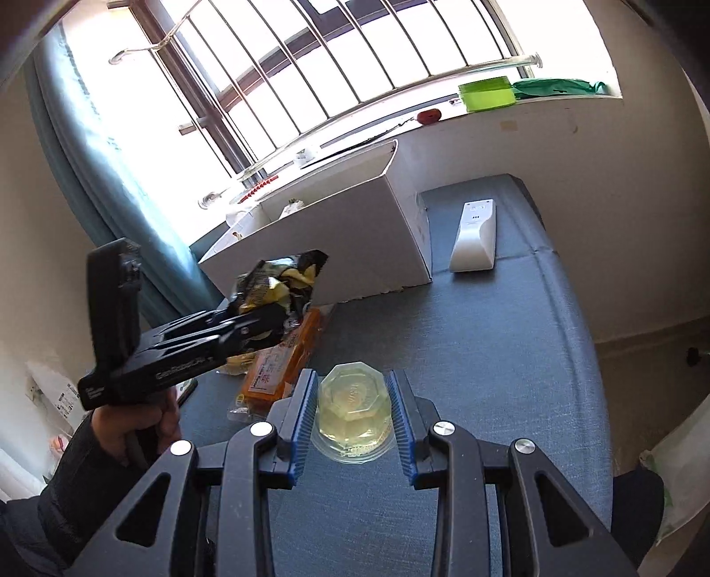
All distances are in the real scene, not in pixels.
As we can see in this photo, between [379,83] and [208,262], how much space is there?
793mm

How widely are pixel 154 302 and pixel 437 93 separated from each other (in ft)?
3.833

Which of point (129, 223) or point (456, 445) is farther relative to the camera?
point (129, 223)

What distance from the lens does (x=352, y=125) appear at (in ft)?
2.891

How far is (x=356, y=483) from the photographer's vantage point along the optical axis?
15.8cm

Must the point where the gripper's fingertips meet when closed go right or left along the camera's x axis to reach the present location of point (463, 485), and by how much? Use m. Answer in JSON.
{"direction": "right", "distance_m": 0.027}

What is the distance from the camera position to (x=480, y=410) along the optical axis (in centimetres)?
15.6

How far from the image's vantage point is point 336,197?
0.751 ft

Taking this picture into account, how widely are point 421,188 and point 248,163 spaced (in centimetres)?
92.0

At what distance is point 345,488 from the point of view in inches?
6.23

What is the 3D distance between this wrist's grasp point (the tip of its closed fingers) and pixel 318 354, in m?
0.148

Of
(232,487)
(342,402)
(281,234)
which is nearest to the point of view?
(232,487)

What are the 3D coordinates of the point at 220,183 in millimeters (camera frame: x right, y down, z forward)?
(-537, -515, 962)

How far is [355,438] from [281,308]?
13.1 centimetres

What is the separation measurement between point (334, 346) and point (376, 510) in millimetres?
164

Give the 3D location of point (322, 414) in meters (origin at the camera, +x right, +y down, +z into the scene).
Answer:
(-0.012, 0.047, 0.112)

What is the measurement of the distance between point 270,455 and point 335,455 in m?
0.053

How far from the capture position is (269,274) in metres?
0.210

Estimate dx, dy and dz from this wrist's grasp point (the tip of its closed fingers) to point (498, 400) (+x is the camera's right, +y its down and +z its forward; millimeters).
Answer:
(96, 25, 25)

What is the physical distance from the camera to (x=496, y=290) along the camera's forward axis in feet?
0.724

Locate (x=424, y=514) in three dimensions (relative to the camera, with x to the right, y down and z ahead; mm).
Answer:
(44, 122, 123)

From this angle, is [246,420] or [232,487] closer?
[232,487]

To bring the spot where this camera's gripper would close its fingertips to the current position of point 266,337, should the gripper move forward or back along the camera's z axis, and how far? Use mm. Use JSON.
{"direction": "forward", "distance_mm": 82}

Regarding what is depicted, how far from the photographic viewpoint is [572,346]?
14.6 cm

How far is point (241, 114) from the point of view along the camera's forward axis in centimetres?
85.7

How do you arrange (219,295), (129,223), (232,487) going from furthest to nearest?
1. (219,295)
2. (129,223)
3. (232,487)

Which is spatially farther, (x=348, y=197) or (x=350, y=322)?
(x=350, y=322)
